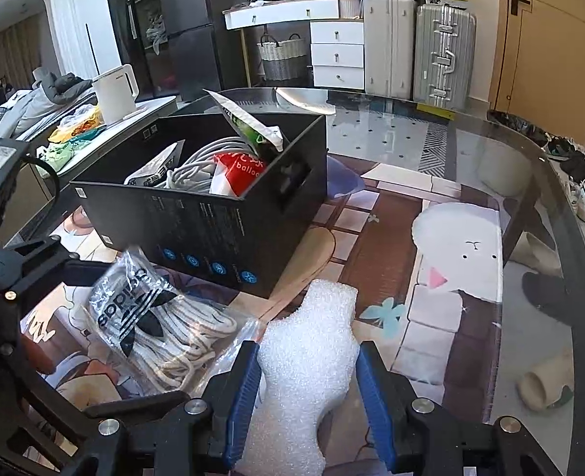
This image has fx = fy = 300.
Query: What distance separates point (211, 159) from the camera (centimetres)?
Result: It's about 21.1 centimetres away.
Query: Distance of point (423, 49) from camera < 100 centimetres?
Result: nope
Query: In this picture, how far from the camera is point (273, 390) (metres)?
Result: Approximately 0.102 metres.
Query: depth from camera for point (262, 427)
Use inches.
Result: Estimated at 3.8 inches.
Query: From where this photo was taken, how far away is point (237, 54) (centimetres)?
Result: Estimated at 204.2 centimetres.
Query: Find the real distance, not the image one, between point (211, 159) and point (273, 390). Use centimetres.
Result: Approximately 16.7 centimetres.
